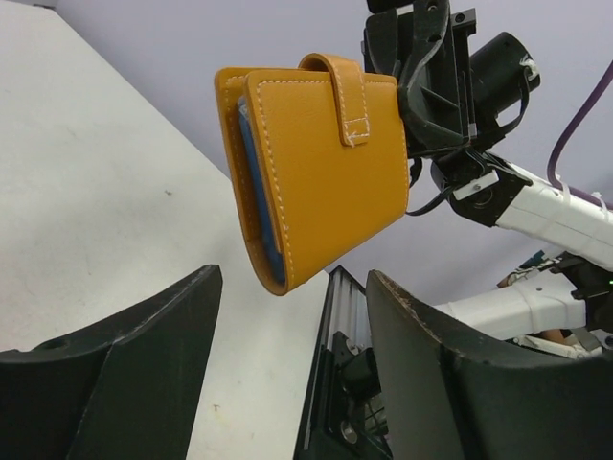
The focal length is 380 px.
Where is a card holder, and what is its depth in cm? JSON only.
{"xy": [313, 131], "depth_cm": 12.9}
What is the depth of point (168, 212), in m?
0.524
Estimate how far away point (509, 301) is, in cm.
46.5
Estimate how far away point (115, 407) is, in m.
0.069
